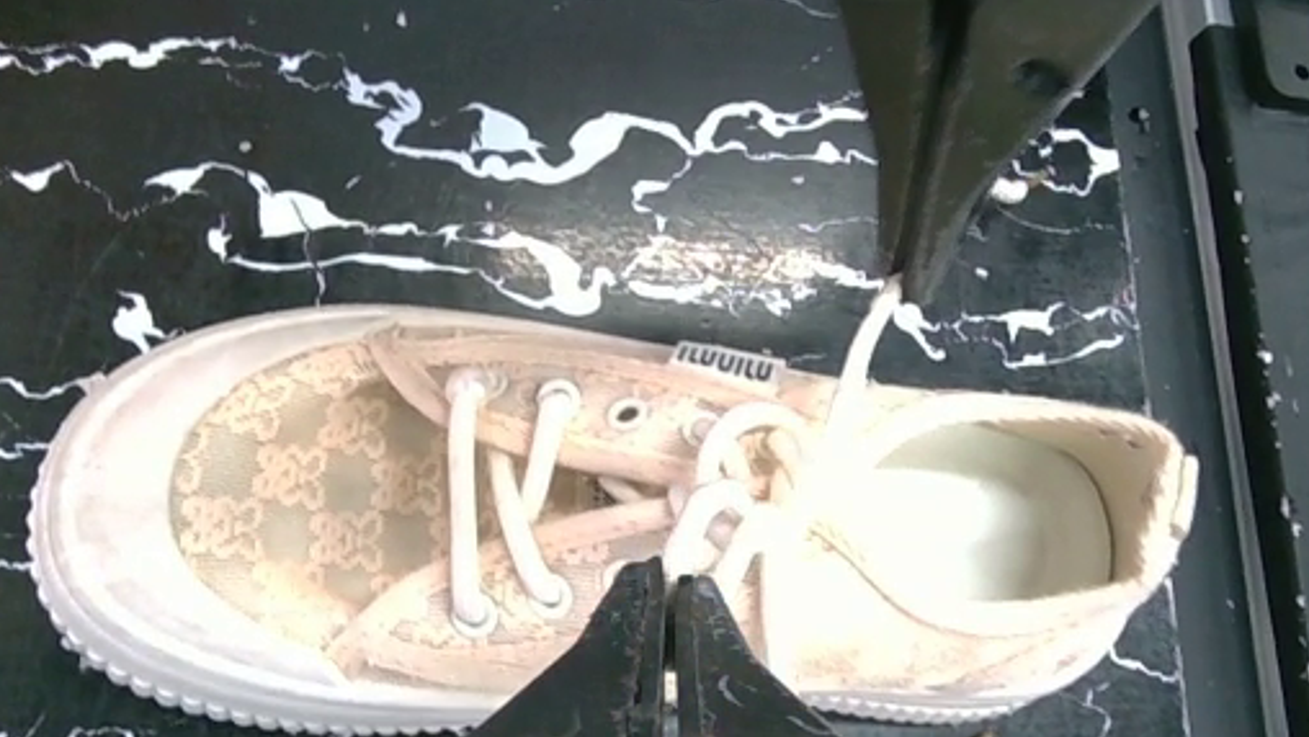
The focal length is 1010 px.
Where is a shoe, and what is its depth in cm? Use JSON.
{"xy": [271, 547], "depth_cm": 20.3}
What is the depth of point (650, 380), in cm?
21.6
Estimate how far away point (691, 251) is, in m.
0.289
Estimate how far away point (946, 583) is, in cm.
23.7
